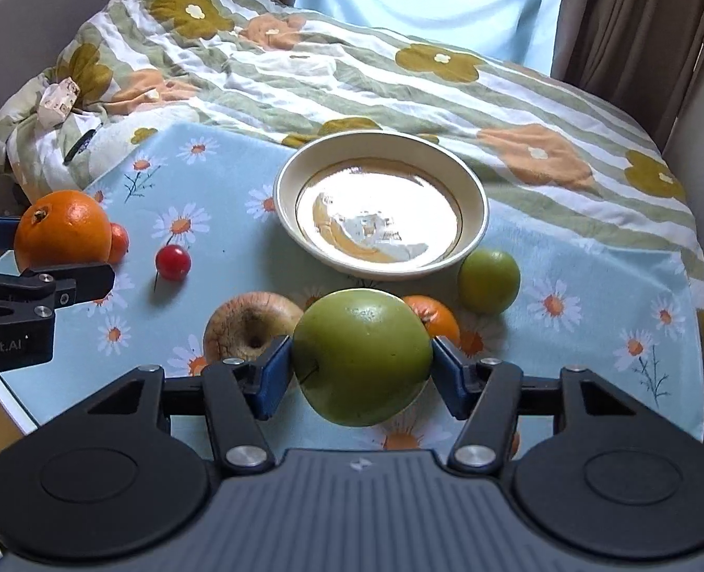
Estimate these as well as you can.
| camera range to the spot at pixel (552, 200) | 68.6 cm. |
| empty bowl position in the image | (476, 223) |
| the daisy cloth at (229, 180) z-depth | 39.9 cm. |
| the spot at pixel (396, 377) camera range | 12.2 cm. |
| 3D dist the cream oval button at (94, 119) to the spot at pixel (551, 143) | Cream oval button not visible. |
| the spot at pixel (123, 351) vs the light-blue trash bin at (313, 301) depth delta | No light-blue trash bin in this image. |
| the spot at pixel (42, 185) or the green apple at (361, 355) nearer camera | The green apple at (361, 355). |
